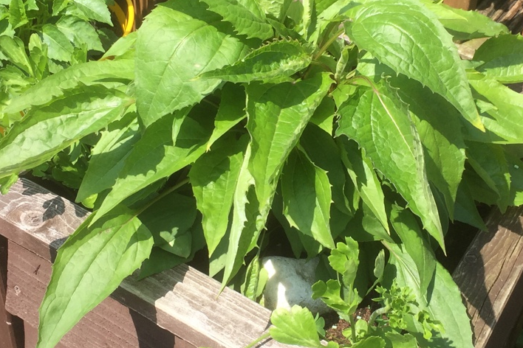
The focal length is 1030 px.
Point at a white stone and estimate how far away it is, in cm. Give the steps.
Location: (291, 284)
Opposite edges: (262, 261), (330, 312)
Apparent size = √((330 − 262)² + (312 − 261)²) = 85 px
Physical size ≈ 9.1 cm
Depth = focal length × physical size / apparent size = 1030 × 9.1 / 85 = 110.3 cm
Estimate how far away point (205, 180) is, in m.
1.032
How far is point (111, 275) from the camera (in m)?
1.021
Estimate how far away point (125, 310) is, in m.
1.098
